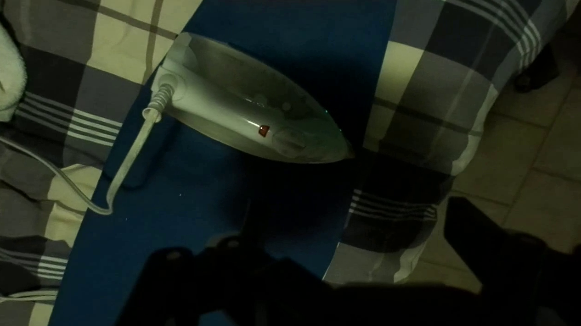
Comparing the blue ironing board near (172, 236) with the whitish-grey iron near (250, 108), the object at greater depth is the blue ironing board.
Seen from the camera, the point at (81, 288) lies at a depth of 20 inches.
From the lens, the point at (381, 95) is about 18 inches away.
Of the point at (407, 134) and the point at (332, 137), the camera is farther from the point at (407, 134).
